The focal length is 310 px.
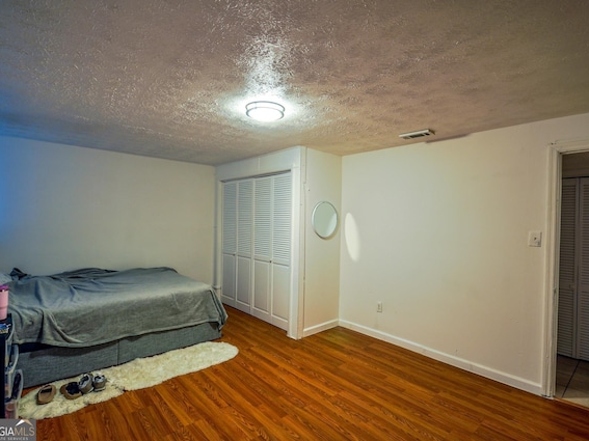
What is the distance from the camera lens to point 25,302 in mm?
2756

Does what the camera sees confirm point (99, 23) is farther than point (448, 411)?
No

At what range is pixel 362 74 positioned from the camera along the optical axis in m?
1.79

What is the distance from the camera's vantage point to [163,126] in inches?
116

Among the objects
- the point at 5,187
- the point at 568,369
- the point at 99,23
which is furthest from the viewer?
the point at 5,187

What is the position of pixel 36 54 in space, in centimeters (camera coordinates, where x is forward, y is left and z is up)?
(168, 138, 89)

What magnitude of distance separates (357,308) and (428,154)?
6.78 ft

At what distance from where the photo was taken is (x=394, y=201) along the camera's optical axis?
140 inches

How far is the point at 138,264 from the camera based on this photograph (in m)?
4.50

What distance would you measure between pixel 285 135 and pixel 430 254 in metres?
1.99

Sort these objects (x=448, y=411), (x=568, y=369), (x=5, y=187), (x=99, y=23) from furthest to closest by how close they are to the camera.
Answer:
(x=5, y=187) > (x=568, y=369) > (x=448, y=411) > (x=99, y=23)

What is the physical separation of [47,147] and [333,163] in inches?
139

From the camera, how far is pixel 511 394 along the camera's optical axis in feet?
8.21

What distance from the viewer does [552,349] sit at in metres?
2.44

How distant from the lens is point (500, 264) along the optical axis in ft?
8.99

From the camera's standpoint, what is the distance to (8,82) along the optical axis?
6.74ft

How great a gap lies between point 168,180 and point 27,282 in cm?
212

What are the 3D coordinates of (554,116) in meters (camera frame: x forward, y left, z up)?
(2.40, -2.09, 0.83)

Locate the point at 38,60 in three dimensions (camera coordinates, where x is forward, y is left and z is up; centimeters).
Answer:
(175, 142, 89)

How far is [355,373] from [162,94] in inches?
112

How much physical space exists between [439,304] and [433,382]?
0.77 meters

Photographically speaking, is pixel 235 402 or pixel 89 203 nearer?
pixel 235 402

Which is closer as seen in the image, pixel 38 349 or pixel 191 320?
pixel 38 349
